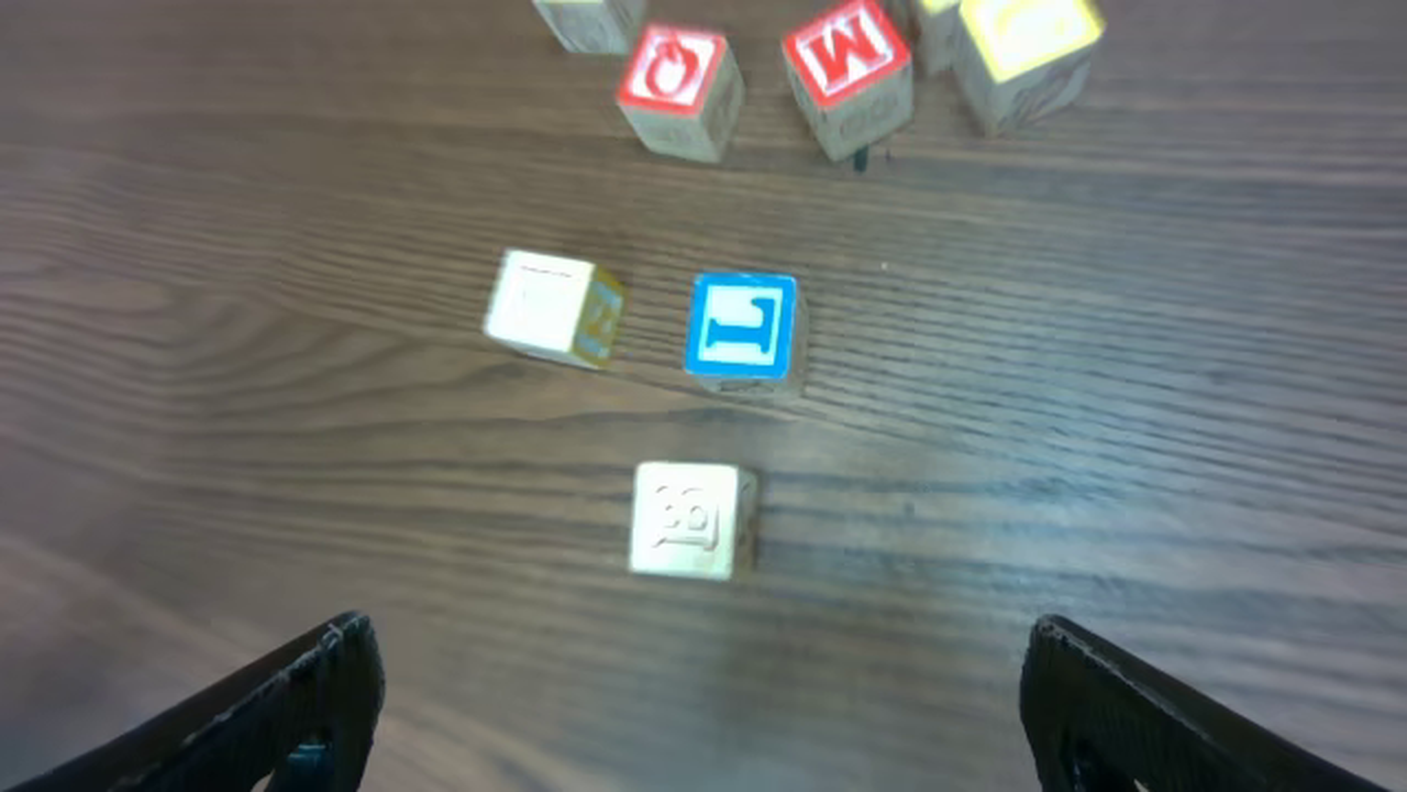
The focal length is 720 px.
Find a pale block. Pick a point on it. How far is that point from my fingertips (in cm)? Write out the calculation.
Where the fingertips would meet: at (696, 655), depth ≈ 9.5 cm
Pale block: at (695, 498), depth ≈ 19.7 cm
Ahead = object depth − fingertip depth = 19.7 − 9.5 = 10.2 cm
Right of the fingertips ≈ 0.0 cm
Down from the fingertips ≈ -0.6 cm
Total distance = √(ahead² + right² + down²) = √(10.2² + 0.0² + (-0.6)²) = 10.2 cm
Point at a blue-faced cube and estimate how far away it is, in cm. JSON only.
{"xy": [744, 355], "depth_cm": 20.0}
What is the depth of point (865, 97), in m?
0.210
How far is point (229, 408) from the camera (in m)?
0.290
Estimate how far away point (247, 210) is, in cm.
31.1
